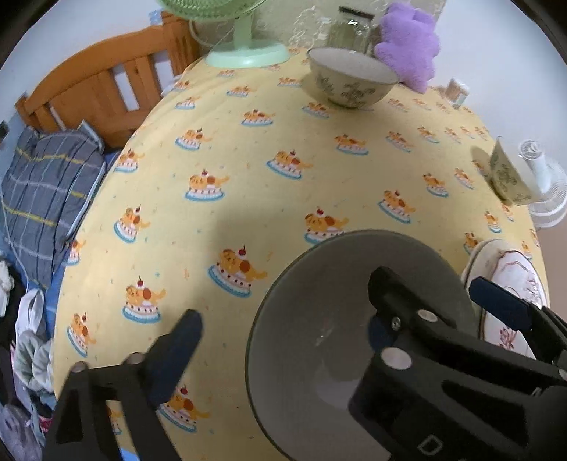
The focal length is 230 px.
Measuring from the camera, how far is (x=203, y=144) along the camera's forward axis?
0.741 ft

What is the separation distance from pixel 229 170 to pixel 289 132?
0.281 feet

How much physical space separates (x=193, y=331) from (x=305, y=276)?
2.23 inches

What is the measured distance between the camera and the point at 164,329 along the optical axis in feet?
0.462

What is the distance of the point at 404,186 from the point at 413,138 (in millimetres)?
113

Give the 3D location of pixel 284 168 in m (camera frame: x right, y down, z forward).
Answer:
(0.001, -0.060, 0.216)

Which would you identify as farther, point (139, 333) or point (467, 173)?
point (467, 173)

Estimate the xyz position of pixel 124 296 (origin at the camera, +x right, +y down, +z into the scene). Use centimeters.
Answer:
(-13.2, 5.2, 14.7)

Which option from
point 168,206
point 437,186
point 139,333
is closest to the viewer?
point 139,333

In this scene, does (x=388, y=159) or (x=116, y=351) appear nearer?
(x=116, y=351)

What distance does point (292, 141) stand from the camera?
0.235 metres

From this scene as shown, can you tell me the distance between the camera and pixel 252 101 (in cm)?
27.0

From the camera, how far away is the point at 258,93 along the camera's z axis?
11.09 inches

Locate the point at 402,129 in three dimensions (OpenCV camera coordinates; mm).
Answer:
(171, -151, 274)

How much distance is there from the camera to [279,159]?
0.725ft

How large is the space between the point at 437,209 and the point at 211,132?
27.1 cm

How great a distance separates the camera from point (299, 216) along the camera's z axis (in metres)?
0.192

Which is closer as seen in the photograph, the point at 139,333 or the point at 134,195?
the point at 139,333

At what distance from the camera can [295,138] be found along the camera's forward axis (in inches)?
9.36

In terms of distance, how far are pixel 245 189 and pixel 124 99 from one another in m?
0.706

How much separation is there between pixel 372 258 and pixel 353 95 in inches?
8.70

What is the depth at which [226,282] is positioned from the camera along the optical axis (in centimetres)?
16.2

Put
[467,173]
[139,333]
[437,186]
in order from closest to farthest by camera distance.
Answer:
1. [139,333]
2. [437,186]
3. [467,173]
